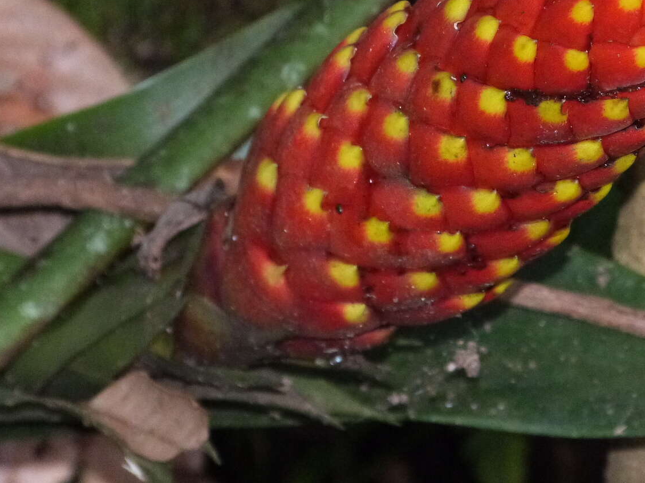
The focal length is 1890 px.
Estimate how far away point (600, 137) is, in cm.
26.7
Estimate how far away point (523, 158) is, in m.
0.27
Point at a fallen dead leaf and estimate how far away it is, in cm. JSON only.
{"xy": [150, 417], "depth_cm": 33.0}
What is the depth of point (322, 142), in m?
0.29
